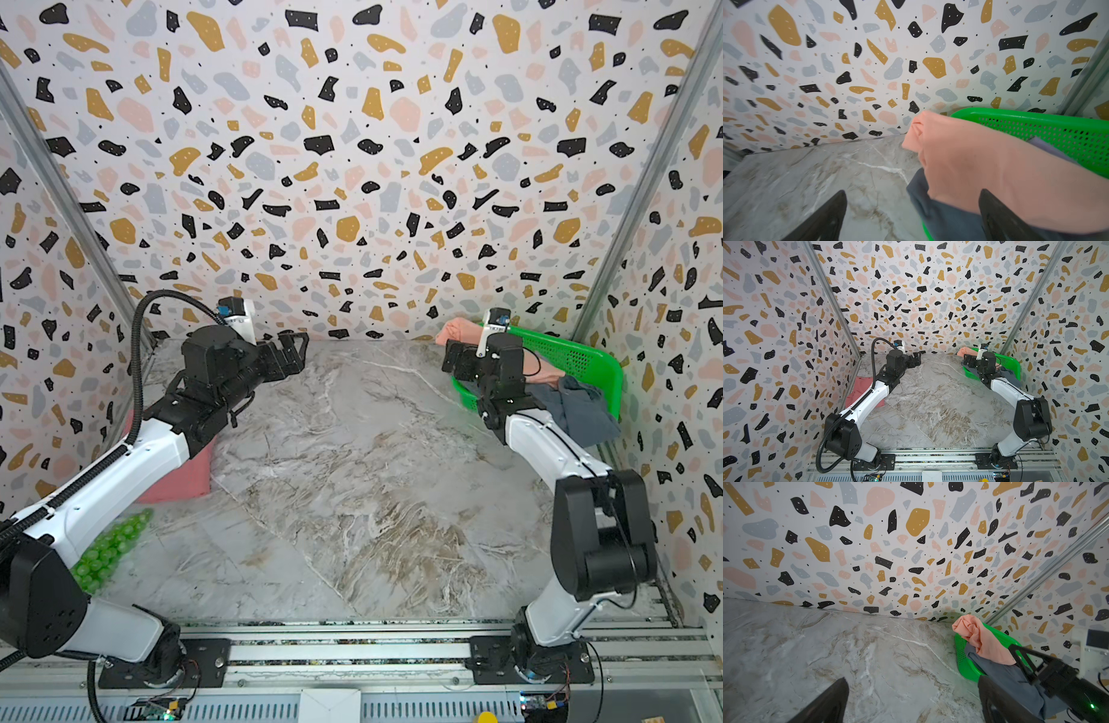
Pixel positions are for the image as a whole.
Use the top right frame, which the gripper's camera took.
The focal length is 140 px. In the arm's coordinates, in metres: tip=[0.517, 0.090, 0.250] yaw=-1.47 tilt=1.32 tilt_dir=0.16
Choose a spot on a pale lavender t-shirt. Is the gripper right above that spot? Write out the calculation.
Pale lavender t-shirt: pixel (1048, 146)
Going straight down, the gripper lands at: (932, 233)
Gap right in the image ≈ 0.235 m
Gap up in the image ≈ 0.123 m
Image right, in the arm's axes = (cos(yaw), sin(yaw)) = (cos(-1.47), sin(-1.47)) = (0.101, -0.995)
Image up, in the arm's axes = (-sin(yaw), cos(yaw)) = (0.995, 0.101)
Move = gap right × image right + gap up × image up = 0.235 × (0.101, -0.995) + 0.123 × (0.995, 0.101) = (0.146, -0.221) m
Target = tip + move = (0.517, 0.090) + (0.146, -0.221) = (0.663, -0.131) m
Length of the move = √(0.146² + (-0.221)²) = 0.265 m
Lined up (within 0.02 m)? 0.265 ≥ 0.02, so no
